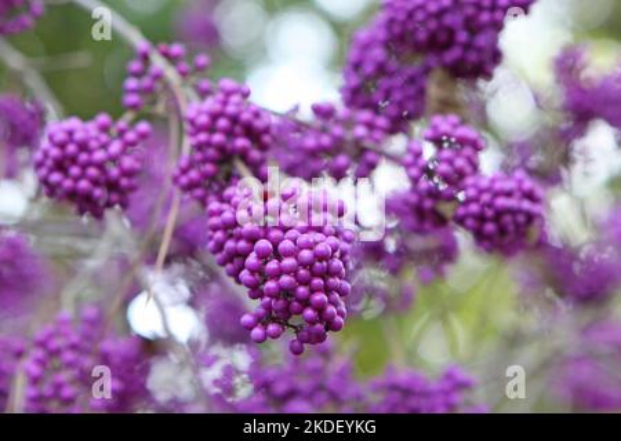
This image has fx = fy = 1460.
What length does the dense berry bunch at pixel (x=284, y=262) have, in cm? around 3.6 cm
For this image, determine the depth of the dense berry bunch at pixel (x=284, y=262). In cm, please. around 29.8 cm
